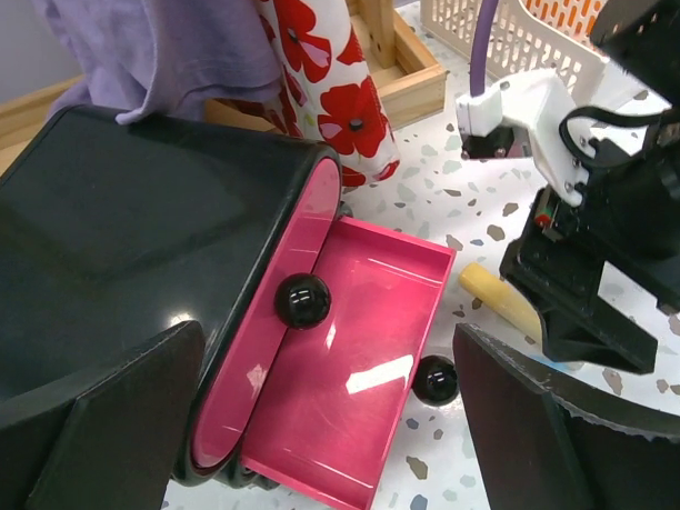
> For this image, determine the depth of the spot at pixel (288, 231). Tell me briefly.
22.5 centimetres, roughly.
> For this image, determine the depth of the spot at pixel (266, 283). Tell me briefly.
21.4 centimetres, roughly.
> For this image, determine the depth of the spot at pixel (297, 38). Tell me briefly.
25.5 centimetres, roughly.
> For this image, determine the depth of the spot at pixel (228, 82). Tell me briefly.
31.4 centimetres, roughly.
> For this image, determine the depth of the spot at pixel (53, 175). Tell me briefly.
26.4 centimetres, roughly.
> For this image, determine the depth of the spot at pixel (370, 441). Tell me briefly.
25.7 centimetres, roughly.
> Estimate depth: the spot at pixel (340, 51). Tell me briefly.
24.9 centimetres, roughly.
